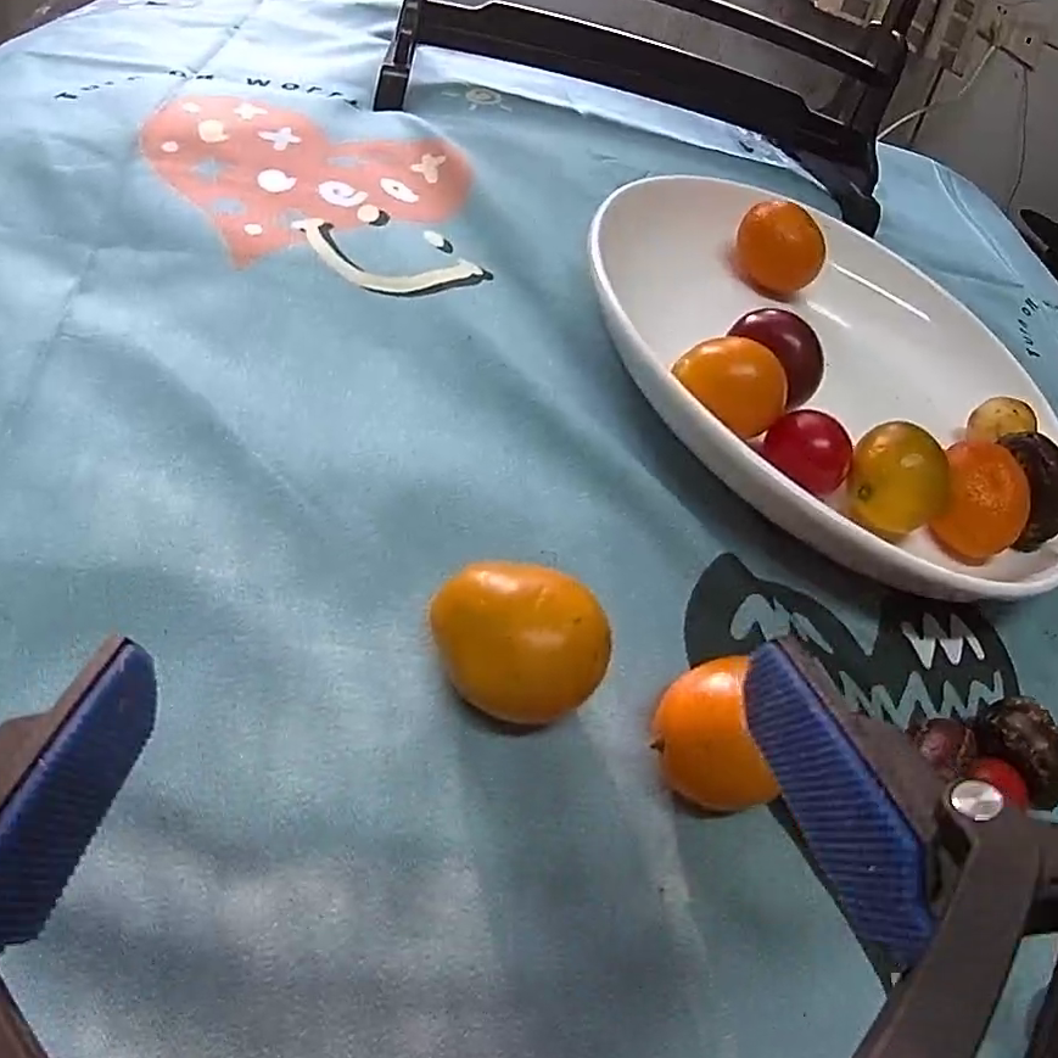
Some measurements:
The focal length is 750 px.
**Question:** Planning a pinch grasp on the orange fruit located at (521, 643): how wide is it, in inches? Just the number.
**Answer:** 1.6

